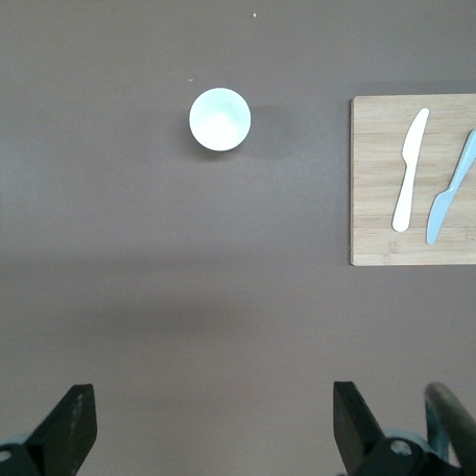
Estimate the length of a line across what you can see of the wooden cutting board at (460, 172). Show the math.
Physical span ≈ 23.6 cm
Edge pixels: (459, 95), (462, 263)
Span in pixels = sqrt((462 - 459)^2 + (263 - 95)^2) = 168 px
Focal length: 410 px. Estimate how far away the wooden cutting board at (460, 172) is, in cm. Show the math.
Depth = focal length * physical span / span in pixels = 410 * 23.6 / 168 = 57.6 cm
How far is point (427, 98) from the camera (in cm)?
55.6
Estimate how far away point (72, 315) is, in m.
0.610
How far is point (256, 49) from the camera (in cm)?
57.0
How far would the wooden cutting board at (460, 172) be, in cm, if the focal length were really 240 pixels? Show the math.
Depth = focal length * physical span / span in pixels = 240 * 23.6 / 168 = 33.7 cm
